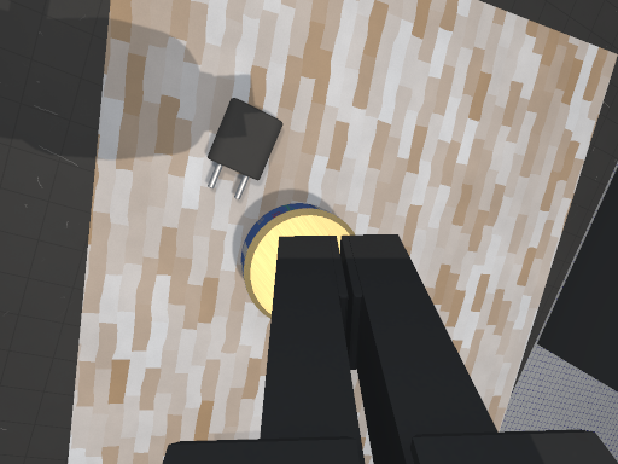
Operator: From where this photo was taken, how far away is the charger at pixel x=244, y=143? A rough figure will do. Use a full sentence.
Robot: The charger at pixel x=244, y=143 is at a depth of 24 cm.
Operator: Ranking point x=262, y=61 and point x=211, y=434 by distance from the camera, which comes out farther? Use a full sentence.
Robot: For point x=262, y=61 versus point x=211, y=434, the deeper object is point x=211, y=434.
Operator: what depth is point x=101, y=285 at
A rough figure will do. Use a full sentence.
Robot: The camera is separated from point x=101, y=285 by 25 cm.
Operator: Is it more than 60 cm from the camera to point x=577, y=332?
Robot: Yes
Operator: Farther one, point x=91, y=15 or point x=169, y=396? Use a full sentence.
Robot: Of point x=91, y=15 and point x=169, y=396, the more remote from the camera is point x=169, y=396.
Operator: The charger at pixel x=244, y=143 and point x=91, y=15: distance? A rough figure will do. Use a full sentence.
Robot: In the real scene, the charger at pixel x=244, y=143 and point x=91, y=15 are separated by 12 cm, point to point.
